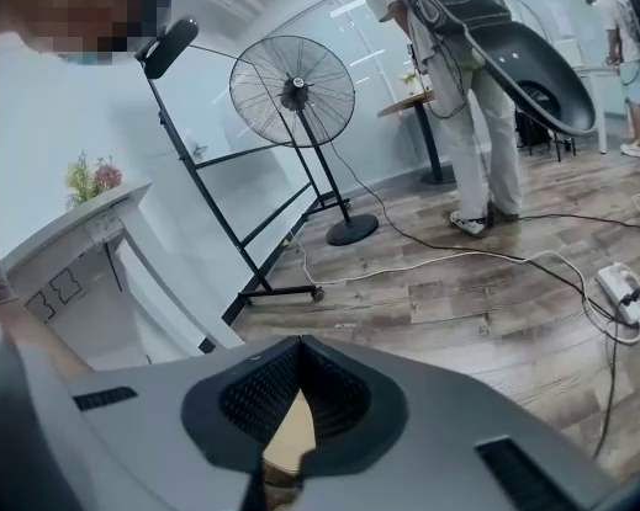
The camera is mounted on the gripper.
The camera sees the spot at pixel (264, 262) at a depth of 141 cm.
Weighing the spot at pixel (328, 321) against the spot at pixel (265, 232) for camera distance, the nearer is the spot at pixel (328, 321).
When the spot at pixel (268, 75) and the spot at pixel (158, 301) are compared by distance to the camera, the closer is the spot at pixel (158, 301).
